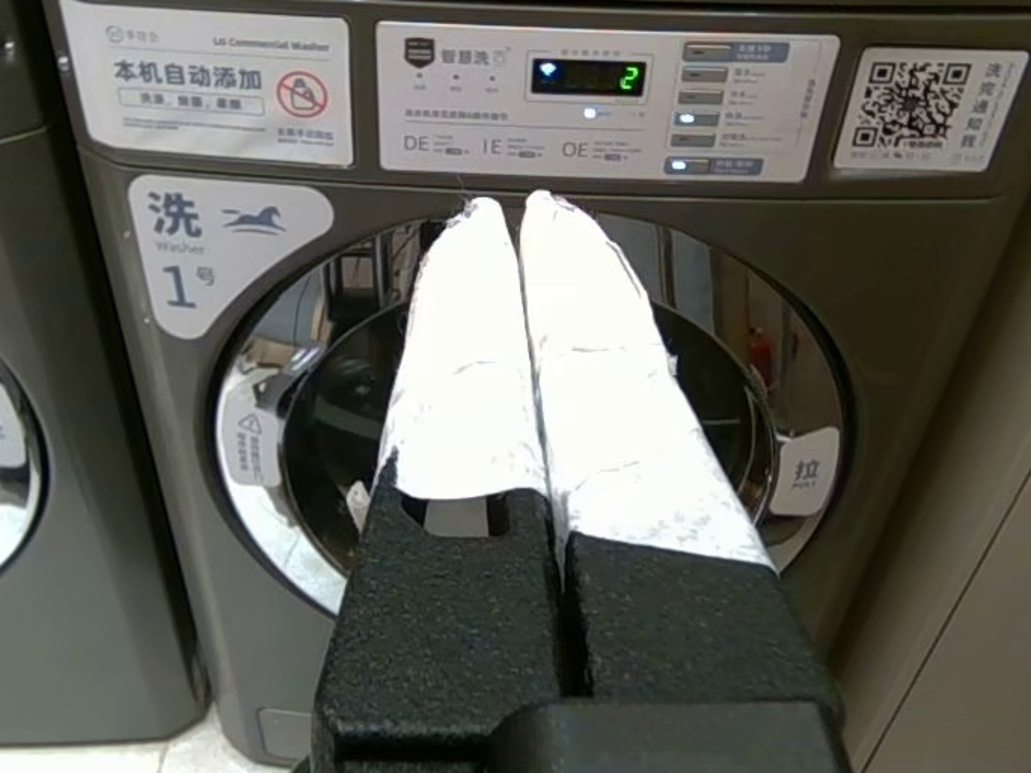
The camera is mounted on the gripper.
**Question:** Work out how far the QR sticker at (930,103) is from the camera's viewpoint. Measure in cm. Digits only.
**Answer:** 62.0

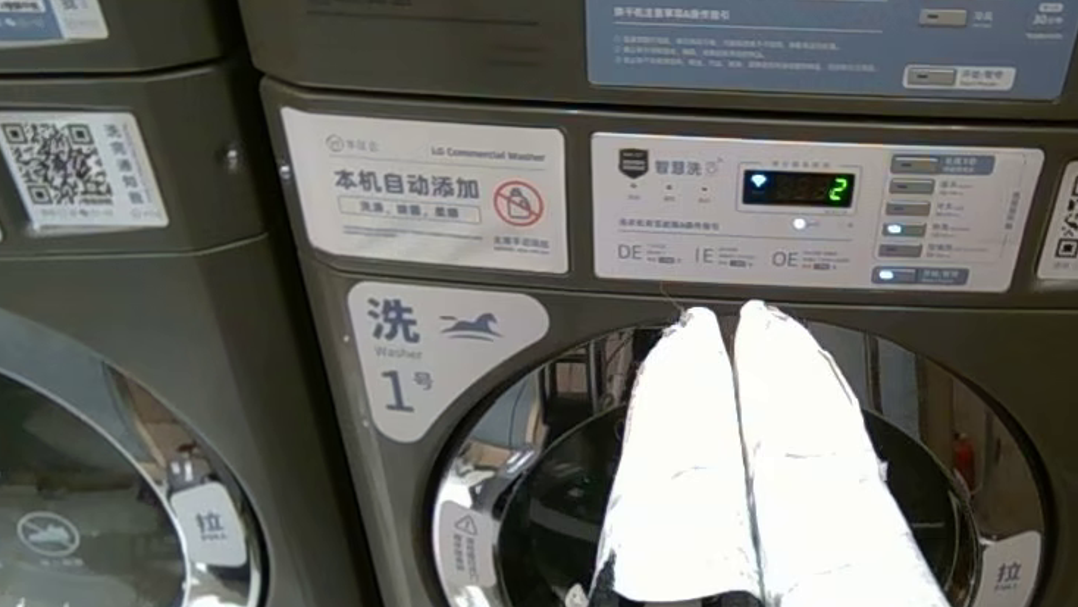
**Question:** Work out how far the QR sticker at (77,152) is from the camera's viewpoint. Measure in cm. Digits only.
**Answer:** 65.5

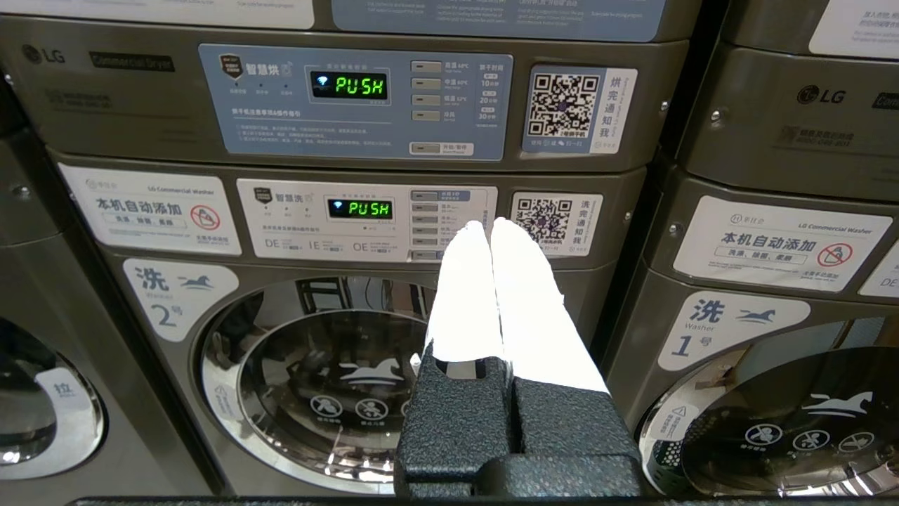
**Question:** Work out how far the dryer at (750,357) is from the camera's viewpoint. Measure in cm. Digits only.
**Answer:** 62.6

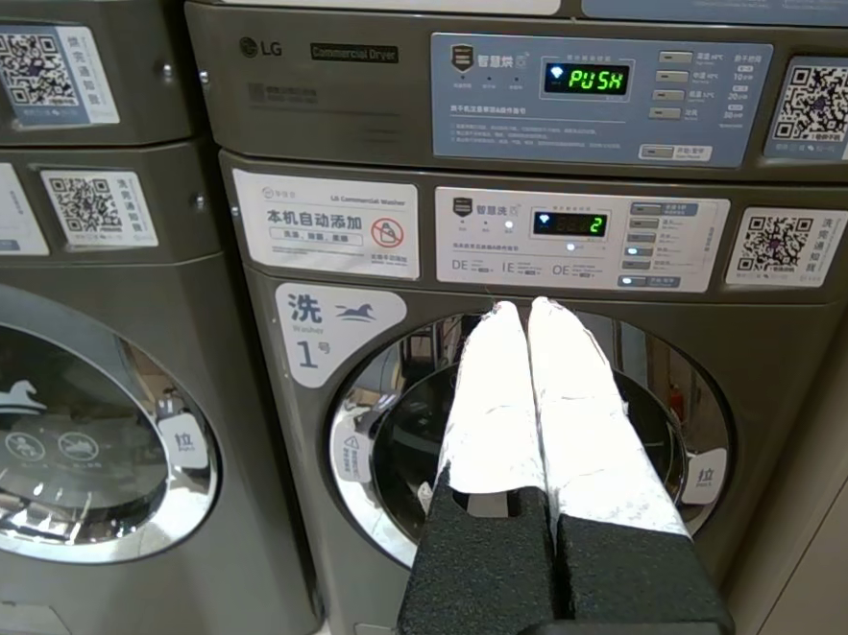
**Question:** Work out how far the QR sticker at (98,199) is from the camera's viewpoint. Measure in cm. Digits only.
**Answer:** 65.7

